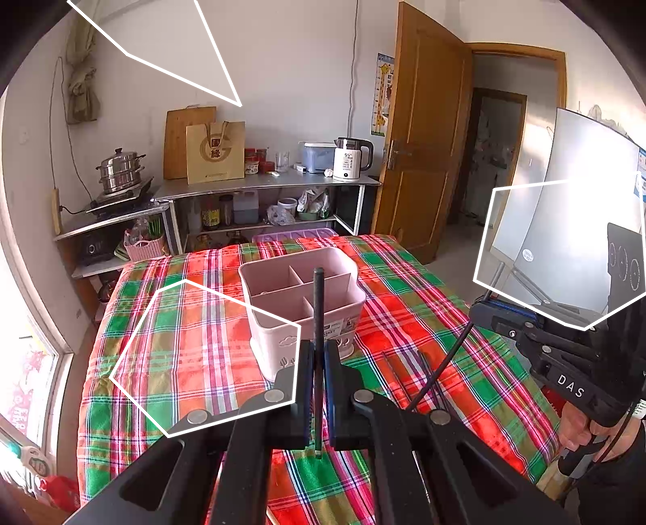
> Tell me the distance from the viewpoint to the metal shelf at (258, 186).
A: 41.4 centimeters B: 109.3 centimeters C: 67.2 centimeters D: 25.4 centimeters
B
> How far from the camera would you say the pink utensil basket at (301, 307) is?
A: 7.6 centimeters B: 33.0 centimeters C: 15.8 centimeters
B
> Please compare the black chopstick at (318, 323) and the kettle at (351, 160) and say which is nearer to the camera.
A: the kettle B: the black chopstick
B
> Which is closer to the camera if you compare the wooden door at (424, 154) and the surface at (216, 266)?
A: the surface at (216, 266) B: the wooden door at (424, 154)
A
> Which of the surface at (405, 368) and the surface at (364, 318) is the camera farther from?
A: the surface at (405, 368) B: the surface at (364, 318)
B
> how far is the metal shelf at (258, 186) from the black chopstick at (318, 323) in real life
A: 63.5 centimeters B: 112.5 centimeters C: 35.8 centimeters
B
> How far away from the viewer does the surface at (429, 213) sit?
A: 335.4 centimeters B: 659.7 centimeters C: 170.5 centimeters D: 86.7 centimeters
C
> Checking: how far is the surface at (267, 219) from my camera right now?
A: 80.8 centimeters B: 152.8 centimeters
B
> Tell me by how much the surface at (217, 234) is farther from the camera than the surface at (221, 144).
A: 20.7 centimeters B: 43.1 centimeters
B
